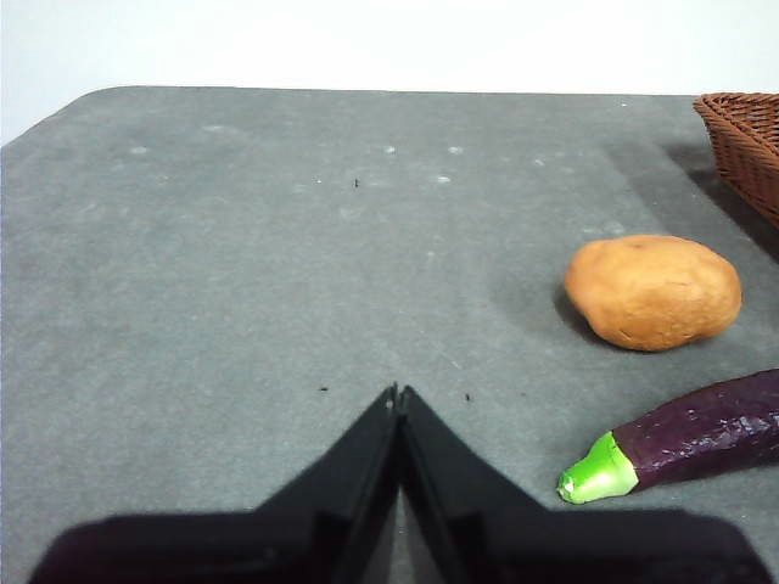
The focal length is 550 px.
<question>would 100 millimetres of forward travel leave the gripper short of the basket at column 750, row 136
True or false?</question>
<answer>true</answer>
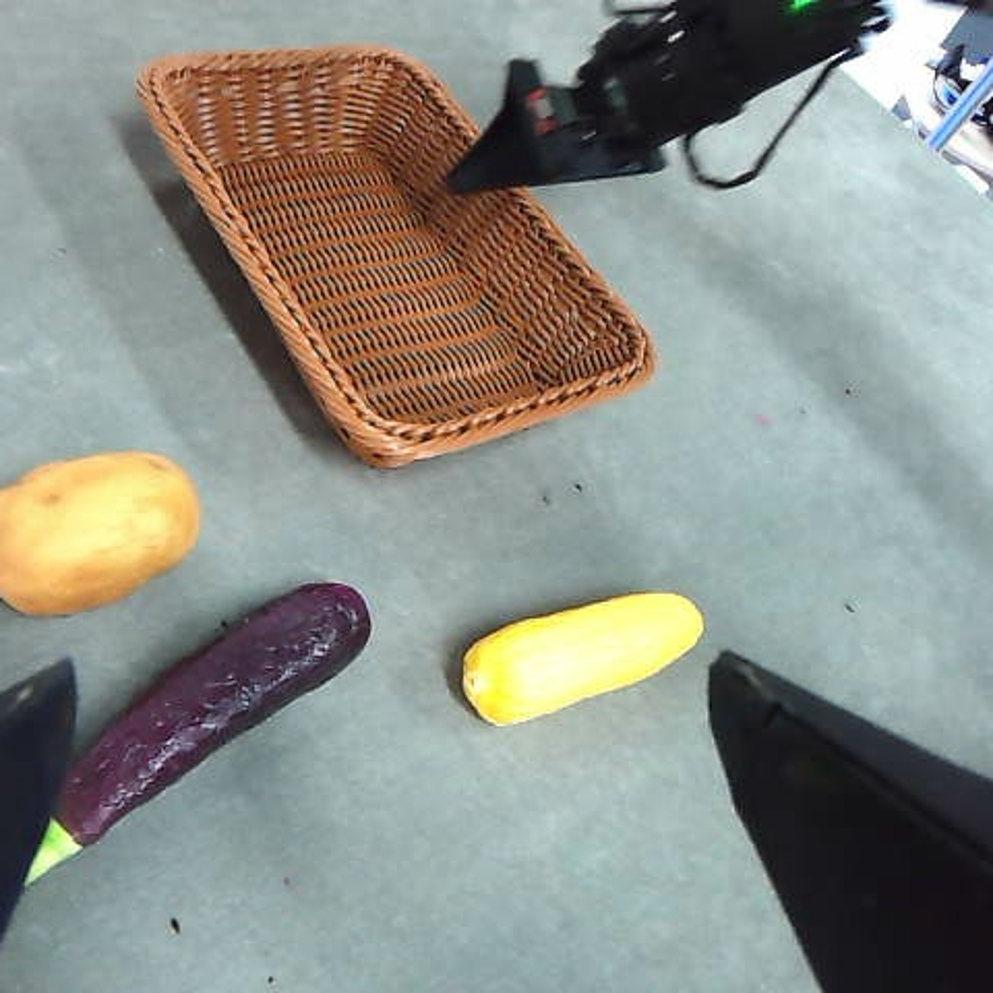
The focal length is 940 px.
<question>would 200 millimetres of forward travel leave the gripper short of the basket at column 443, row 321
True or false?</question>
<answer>true</answer>
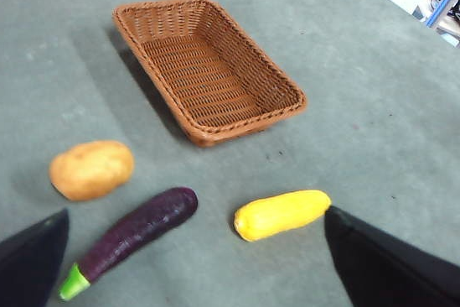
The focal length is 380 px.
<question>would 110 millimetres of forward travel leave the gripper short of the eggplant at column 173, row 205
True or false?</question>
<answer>true</answer>
